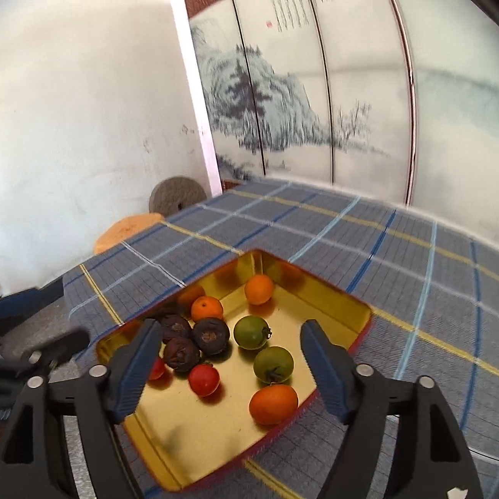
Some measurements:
Edge to edge, how wide is the orange at (260, 286), in cm?
=> Approx. 3.7cm
